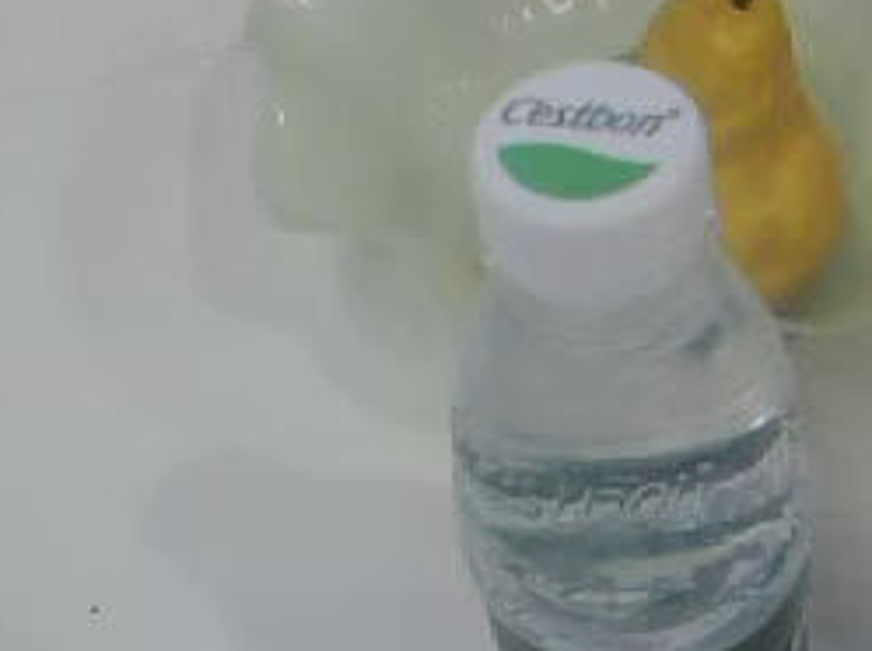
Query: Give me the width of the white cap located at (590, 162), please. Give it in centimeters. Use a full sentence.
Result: The physical width of the white cap located at (590, 162) comes out to 3.0 centimeters.
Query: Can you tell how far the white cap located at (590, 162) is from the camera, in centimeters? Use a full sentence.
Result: The camera sees the white cap located at (590, 162) at a depth of 22.6 centimeters.
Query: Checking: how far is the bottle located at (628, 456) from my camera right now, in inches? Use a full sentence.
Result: The distance between the lens and the bottle located at (628, 456) is 9.9 inches.
